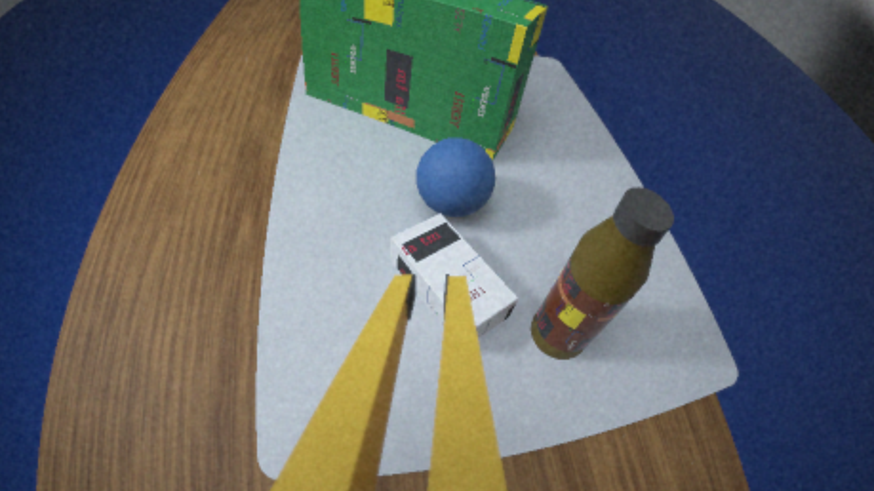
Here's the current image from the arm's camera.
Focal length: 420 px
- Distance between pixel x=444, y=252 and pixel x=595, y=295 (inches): 4.6 inches
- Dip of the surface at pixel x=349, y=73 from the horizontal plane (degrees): 90 deg
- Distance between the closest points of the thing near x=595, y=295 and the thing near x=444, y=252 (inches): 0.7 inches
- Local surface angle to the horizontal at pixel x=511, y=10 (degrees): 1 deg
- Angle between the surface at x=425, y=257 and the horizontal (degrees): 1 deg
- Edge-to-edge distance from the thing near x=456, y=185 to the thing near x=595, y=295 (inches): 3.6 inches
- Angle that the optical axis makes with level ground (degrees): 53 deg
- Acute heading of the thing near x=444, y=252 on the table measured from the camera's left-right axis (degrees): 54 deg
